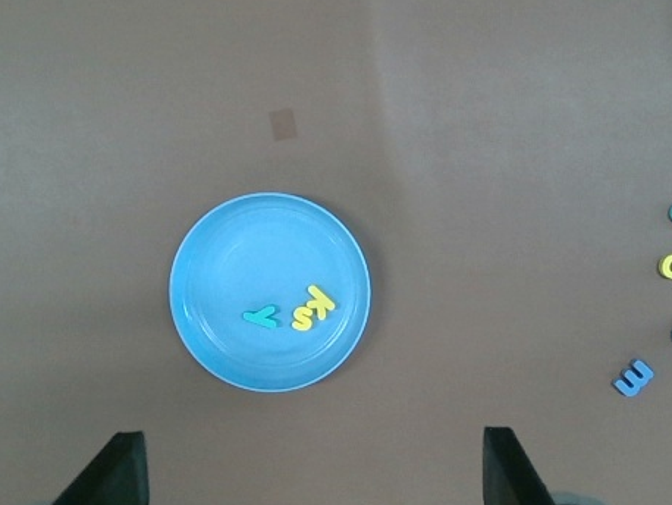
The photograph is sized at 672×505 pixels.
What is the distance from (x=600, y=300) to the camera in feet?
1.88

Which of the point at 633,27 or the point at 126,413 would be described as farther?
the point at 126,413

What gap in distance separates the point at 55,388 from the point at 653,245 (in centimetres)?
63.5

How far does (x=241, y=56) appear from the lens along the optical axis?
56.1 centimetres

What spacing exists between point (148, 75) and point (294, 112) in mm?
151

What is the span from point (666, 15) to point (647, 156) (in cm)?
14.0

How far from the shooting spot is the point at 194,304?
1.899 ft

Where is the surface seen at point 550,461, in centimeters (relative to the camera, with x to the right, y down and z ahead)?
(22.4, 21.8, 59.4)

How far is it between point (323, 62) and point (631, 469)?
526mm

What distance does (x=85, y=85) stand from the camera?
22.46 inches

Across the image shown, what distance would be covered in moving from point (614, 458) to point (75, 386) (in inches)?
22.29

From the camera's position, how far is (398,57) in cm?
55.5

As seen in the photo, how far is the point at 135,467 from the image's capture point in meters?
0.15

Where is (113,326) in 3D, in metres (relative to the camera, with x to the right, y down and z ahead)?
(-0.229, 0.076, 0.597)

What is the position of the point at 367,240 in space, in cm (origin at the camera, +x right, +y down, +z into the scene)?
(3.2, -1.3, 57.7)

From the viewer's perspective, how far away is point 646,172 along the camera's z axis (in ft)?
1.83

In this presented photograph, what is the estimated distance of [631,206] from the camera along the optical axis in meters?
0.56

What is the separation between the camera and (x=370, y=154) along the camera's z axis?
56.7 centimetres

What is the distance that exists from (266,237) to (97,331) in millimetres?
202

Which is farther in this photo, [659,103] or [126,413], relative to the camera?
[126,413]

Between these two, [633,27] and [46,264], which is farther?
[46,264]
